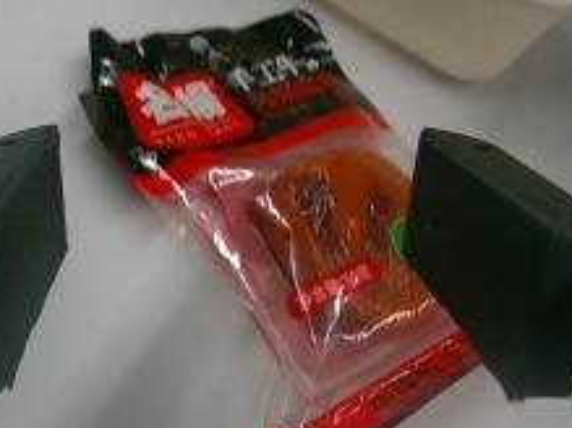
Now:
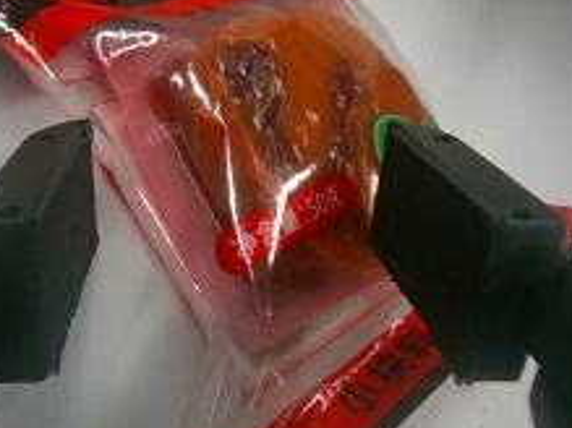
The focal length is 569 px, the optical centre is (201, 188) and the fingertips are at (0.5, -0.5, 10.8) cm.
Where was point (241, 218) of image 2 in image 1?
[301, 284]
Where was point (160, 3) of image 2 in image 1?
[249, 147]
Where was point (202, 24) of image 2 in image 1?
[277, 161]
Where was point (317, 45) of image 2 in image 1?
[357, 172]
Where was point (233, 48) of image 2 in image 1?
[300, 178]
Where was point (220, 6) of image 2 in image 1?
[290, 146]
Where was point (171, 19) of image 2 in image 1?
[256, 158]
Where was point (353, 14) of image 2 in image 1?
[387, 145]
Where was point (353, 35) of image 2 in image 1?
[384, 163]
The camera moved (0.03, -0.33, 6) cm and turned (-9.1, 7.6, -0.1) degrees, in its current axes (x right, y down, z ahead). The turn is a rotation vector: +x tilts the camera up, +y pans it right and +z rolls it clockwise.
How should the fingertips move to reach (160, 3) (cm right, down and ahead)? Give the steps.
Same point in image 1: (249, 147)
Lens distortion: small
Corrected for the turn = (249, 147) rotated by (9.1, -7.6, 0.1) degrees = (174, 54)
Shift in y = 54 - 3 = 51 px
Pixels from centre = 54 - 188 = -134 px
Depth = (focal length * move down - pixels from centre * move ahead) / shift = (569 * (-0.33) - (-134) * 6) / 51 = (-187.77 - (-804)) / 51 = 616.23 / 51 = 12.1 cm
Right of the camera = (x - centre x) * depth / focal length = (160 - 201) * 12.1 / 569 = -0.9 cm
Down from the camera = (y - centre y) * depth / focal length = (3 - 188) * 12.1 / 569 = -3.9 cm
Offset = (right, down, depth) - fingertips = (-0.9, -3.9, 12.1) - (0.5, -0.5, 10.8) = (-1.4, -3.4, 1.3) cm
Between the fingers? no
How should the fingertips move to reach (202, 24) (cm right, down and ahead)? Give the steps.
Same point in image 1: (277, 161)
Lens distortion: small
Corrected for the turn = (277, 161) rotated by (9.1, -7.6, 0.1) degrees = (202, 70)
Shift in y = 70 - 24 = 46 px
Pixels from centre = 70 - 188 = -118 px
Depth = (focal length * move down - pixels from centre * move ahead) / shift = (569 * (-0.33) - (-118) * 6) / 46 = (-187.77 - (-708)) / 46 = 520.23 / 46 = 11.3 cm
Right of the camera = (x - centre x) * depth / focal length = (202 - 201) * 11.3 / 569 = 0.0 cm
Down from the camera = (y - centre y) * depth / focal length = (24 - 188) * 11.3 / 569 = -3.3 cm
Offset = (right, down, depth) - fingertips = (0.0, -3.3, 11.3) - (0.5, -0.5, 10.8) = (-0.5, -2.8, 0.5) cm
Between the fingers? no
